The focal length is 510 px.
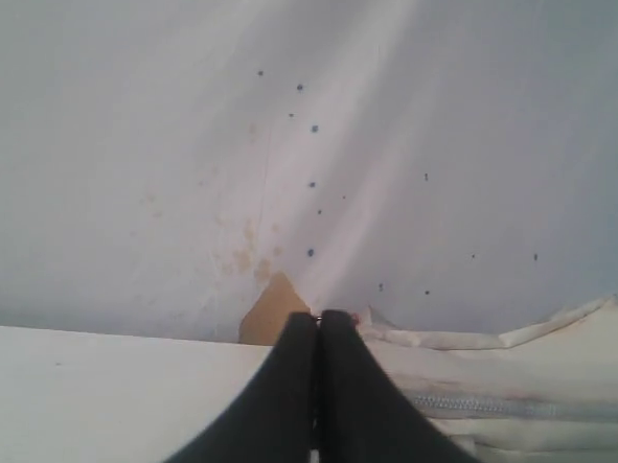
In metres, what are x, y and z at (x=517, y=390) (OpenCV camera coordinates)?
(0.157, 0.119, 0.396)

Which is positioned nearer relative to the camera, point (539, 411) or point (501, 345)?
point (539, 411)

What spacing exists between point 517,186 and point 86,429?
633mm

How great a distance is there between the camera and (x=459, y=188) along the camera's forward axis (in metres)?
0.76

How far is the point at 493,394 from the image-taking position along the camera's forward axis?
1.273ft

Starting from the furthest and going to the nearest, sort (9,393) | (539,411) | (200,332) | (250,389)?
(200,332)
(9,393)
(539,411)
(250,389)

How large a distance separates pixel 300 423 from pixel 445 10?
28.97 inches

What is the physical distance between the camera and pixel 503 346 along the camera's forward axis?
0.60 metres

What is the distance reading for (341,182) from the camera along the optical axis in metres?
0.76

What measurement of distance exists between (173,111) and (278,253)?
257mm

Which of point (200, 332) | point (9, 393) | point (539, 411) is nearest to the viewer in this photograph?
point (539, 411)

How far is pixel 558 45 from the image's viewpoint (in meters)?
0.71

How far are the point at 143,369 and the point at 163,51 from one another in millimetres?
428

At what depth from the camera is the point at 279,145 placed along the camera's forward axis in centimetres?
74.4

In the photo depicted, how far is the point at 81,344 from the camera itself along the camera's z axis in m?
0.72

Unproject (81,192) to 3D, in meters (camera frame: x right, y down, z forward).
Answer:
(-0.331, -0.057, 0.752)

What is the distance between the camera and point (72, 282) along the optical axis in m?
0.78

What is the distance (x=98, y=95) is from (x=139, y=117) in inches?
2.45

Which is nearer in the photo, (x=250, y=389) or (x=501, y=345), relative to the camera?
(x=250, y=389)

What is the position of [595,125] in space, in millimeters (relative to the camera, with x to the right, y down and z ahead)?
(413, -153, 740)

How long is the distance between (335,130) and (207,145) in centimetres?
18.6

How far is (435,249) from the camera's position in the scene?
778 millimetres

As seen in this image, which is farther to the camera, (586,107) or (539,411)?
(586,107)
